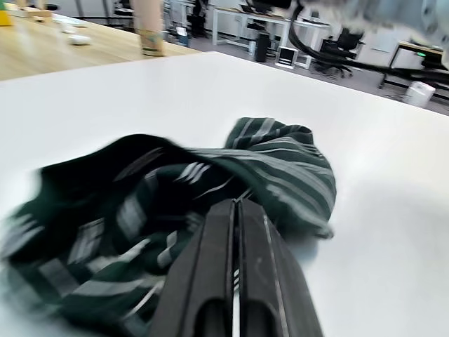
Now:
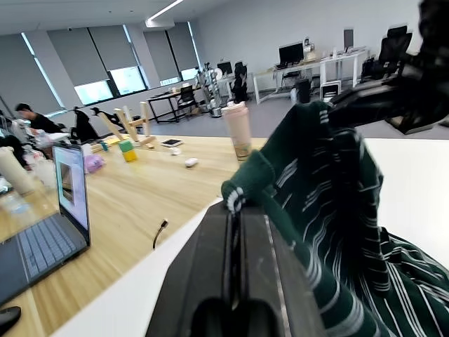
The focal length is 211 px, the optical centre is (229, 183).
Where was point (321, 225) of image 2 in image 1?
moved
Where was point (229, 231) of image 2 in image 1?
on the gripper
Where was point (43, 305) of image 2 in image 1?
out of view
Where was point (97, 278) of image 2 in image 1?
out of view
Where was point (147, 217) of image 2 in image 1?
out of view
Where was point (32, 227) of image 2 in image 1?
out of view
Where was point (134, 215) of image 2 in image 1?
out of view
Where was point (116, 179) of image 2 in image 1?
out of view
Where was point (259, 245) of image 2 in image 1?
on the gripper
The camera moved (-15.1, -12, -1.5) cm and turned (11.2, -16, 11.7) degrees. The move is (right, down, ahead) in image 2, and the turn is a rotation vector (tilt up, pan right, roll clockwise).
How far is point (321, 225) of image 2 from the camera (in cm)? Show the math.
Same point in image 1: it moved, so can't triangulate
Estimated depth ~ 17.5 cm
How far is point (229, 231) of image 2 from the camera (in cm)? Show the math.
Same point in image 1: it moves with the camera, so can't triangulate
Estimated depth ~ 7.1 cm
